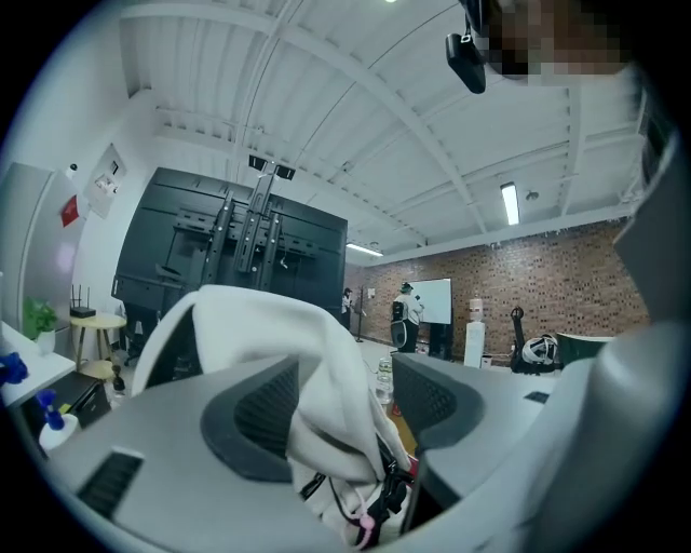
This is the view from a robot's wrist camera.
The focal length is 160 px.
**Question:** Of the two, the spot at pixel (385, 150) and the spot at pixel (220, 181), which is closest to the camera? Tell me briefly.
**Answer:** Closer: the spot at pixel (220, 181)

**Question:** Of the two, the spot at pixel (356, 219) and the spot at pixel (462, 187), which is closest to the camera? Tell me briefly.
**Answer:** Closer: the spot at pixel (462, 187)

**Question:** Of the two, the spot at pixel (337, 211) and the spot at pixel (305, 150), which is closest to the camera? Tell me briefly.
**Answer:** Closer: the spot at pixel (305, 150)

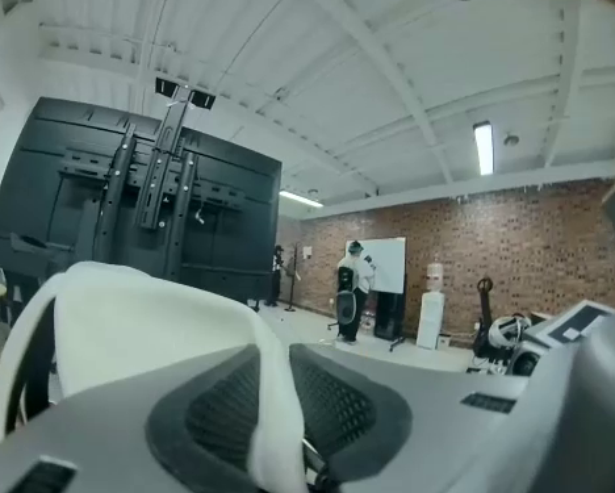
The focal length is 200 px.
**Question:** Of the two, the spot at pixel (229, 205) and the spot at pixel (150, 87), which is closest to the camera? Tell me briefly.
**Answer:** Closer: the spot at pixel (229, 205)

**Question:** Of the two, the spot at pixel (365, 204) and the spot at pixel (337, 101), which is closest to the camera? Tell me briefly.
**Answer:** Closer: the spot at pixel (337, 101)

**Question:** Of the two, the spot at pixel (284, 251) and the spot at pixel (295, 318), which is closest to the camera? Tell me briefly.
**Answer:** Closer: the spot at pixel (295, 318)

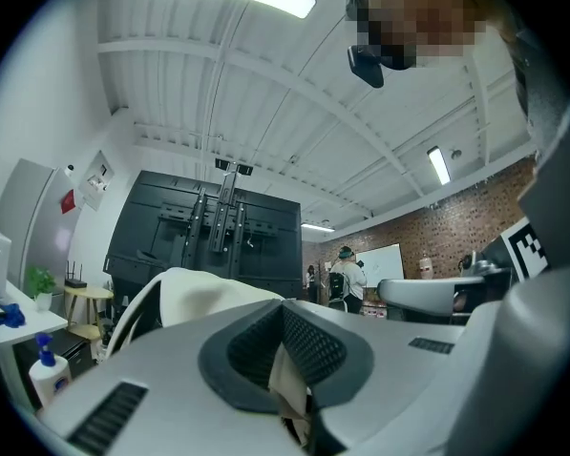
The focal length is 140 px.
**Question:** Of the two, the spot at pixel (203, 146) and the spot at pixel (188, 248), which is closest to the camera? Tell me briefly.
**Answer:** Closer: the spot at pixel (188, 248)

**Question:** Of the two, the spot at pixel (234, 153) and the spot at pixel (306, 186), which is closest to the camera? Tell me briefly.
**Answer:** Closer: the spot at pixel (234, 153)

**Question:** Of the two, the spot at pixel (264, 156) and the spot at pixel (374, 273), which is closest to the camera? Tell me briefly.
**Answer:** Closer: the spot at pixel (264, 156)

